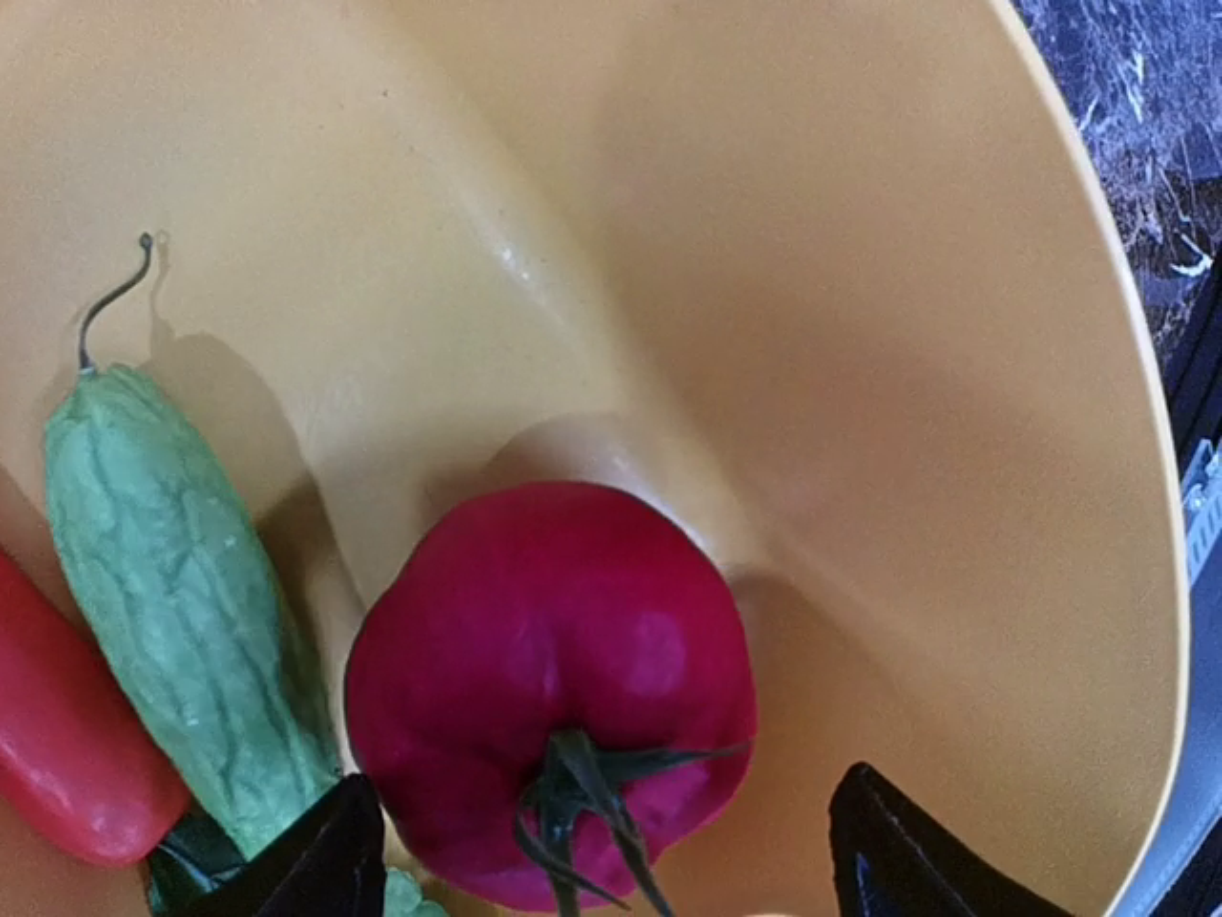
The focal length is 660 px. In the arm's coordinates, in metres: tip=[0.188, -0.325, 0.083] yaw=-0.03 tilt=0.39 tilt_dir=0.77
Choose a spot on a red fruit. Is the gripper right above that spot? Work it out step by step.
Red fruit: at (548, 669)
Spot straight below the gripper: (610, 808)
Error right in the picture ~ -0.008 m
Error up in the picture ~ 0.024 m
Picture right, in the arm's axes = (cos(yaw), sin(yaw)) = (cos(-0.03), sin(-0.03)) = (1.000, -0.030)
Picture up, in the arm's axes = (-sin(yaw), cos(yaw)) = (0.030, 1.000)
Move = error right * picture right + error up * picture up = -0.008 * (1.000, -0.030) + 0.024 * (0.030, 1.000) = (-0.007, 0.024) m
Target = tip + move = (0.188, -0.325) + (-0.007, 0.024) = (0.181, -0.301) m
Distance to move = sqrt((-0.007)**2 + 0.024**2) = 0.025 m
Lined up (within 0.02 m)? 0.025 >= 0.02, so no
